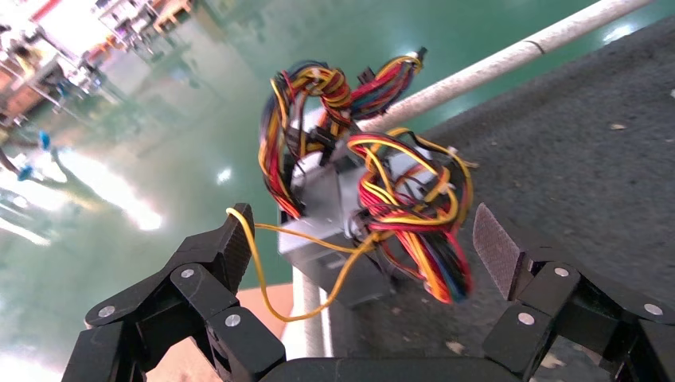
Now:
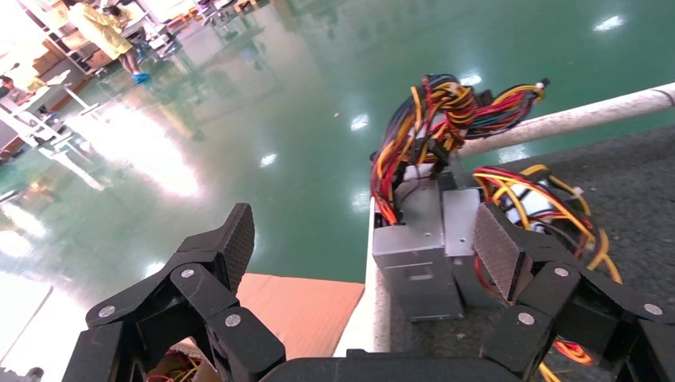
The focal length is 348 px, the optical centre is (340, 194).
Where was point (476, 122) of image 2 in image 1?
[358, 101]
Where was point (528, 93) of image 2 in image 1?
[405, 64]
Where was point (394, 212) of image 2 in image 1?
[294, 206]
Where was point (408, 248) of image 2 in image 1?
[312, 239]
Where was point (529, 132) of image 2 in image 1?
[426, 101]
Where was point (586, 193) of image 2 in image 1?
[488, 149]
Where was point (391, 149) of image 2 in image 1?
[266, 145]
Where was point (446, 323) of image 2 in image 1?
[381, 302]
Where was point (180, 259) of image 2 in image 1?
on the gripper
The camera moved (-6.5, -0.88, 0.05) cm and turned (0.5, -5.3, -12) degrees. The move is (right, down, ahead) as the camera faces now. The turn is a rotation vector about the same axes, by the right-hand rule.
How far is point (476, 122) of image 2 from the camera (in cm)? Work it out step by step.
In image 1: (358, 101)
Lens distortion: small
With the camera's turn undone = (358, 101) rotated by (-0.5, 5.3, 12) degrees = (409, 112)
Shift in x = 409 - 476 = -67 px
Pixels from centre = 409 - 340 = 69 px
Depth = (focal length * move right - pixels from centre * move ahead) / shift = (348 * (-6.5) - 69 * 0.05) / (-67) = (-2262 - 3.45) / (-67) = -2265.45 / (-67) = 33.8 cm
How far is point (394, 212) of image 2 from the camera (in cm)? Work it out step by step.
In image 1: (294, 206)
Lens distortion: small
With the camera's turn undone = (294, 206) rotated by (-0.5, 5.3, 12) degrees = (324, 203)
Shift in x = 324 - 394 = -70 px
Pixels from centre = 324 - 340 = -16 px
Depth = (focal length * move right - pixels from centre * move ahead) / shift = (348 * (-6.5) - (-16) * 0.05) / (-70) = (-2262 - (-0.8)) / (-70) = -2261.2 / (-70) = 32.3 cm
